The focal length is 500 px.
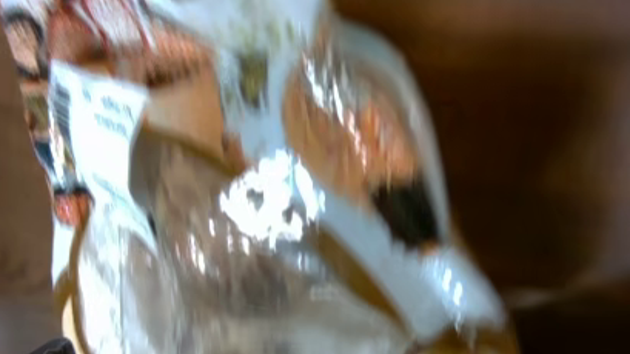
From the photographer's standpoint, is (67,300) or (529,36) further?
(67,300)

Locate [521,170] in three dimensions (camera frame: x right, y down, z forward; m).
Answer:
(0.033, -0.001, 0.085)

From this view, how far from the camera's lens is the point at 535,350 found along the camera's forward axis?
0.092 metres

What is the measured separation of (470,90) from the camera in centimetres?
8.7

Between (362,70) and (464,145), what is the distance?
0.075 feet

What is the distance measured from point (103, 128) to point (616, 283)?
0.106 metres

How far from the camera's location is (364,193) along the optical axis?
82 millimetres

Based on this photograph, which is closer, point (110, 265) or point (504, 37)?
point (504, 37)

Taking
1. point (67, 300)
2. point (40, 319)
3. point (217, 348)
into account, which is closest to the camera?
point (217, 348)

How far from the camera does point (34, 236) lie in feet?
0.801

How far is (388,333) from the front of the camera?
0.088 meters

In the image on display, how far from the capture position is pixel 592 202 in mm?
80

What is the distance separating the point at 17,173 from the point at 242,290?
19.1cm

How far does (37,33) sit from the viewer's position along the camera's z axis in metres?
0.128

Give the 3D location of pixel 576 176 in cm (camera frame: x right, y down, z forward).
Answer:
(4.0, 0.0, 8.1)

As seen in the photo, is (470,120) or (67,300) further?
(67,300)

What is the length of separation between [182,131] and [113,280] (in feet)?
0.164

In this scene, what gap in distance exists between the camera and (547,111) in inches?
3.18

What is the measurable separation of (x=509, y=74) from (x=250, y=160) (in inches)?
1.81

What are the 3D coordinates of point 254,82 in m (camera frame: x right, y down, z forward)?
(-0.011, -0.017, 0.091)

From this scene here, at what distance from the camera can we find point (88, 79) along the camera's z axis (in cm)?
11.6

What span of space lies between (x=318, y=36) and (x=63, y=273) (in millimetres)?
107

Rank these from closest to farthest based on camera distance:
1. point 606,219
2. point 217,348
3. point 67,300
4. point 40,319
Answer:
point 606,219, point 217,348, point 67,300, point 40,319
